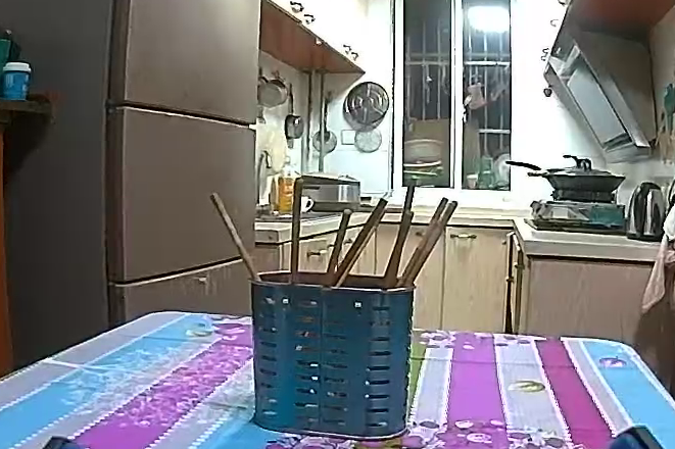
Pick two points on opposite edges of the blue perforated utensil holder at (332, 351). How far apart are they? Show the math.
Actual span ≈ 14.2 cm
Edges: (254, 356), (409, 363)
Span in the image = √((409 - 254)² + (363 - 356)²) = 155 px
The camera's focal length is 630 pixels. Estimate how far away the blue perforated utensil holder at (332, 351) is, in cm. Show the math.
Depth = focal length · actual span / span in the image = 630 · 14.2 / 155 = 57.7 cm
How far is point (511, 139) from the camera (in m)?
3.83
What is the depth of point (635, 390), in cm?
68.3
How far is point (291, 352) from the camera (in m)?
0.56
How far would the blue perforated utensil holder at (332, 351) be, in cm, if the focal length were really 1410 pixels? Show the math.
Depth = focal length · actual span / span in the image = 1410 · 14.2 / 155 = 129.2 cm
